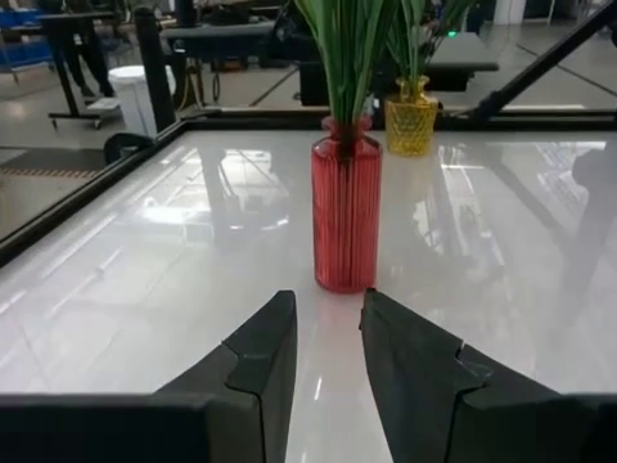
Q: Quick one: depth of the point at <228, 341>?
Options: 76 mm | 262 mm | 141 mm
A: 76 mm
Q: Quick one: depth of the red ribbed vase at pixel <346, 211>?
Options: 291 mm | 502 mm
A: 291 mm
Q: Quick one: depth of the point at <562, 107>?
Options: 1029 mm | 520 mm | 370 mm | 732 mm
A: 732 mm
